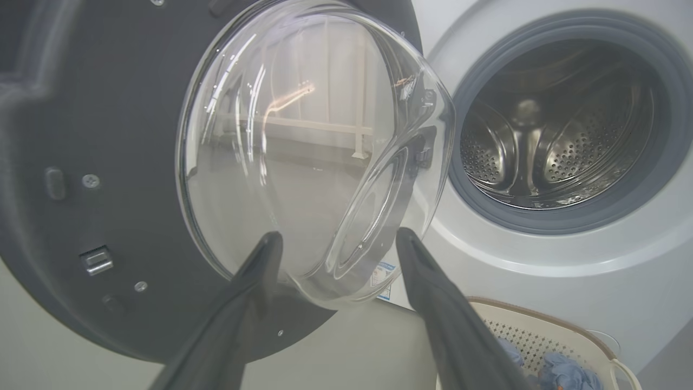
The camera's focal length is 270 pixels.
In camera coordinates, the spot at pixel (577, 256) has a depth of 0.459 m.
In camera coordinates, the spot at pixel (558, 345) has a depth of 0.510 m.
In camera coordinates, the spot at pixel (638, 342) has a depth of 0.455 m.
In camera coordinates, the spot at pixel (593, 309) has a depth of 0.470 m.
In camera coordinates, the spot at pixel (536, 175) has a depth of 0.469 m.
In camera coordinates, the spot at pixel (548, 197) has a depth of 0.469 m.
